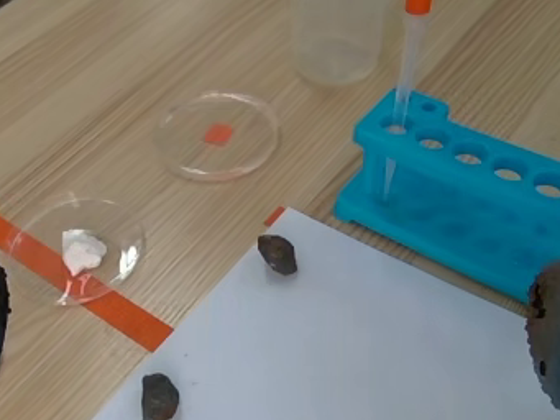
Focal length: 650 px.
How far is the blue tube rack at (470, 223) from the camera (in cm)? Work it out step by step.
True size: about 7.5 cm
Edge pixels: (455, 267), (510, 144)
Size in the image = sqrt((510 - 455)^2 + (267 - 144)^2) = 135 px
Distance from the camera = focal length * true size / size in the image = 650 * 7.5 / 135 = 36.1 cm
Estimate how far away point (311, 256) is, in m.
0.403
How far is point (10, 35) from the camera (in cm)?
59.5
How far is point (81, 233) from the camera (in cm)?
41.8
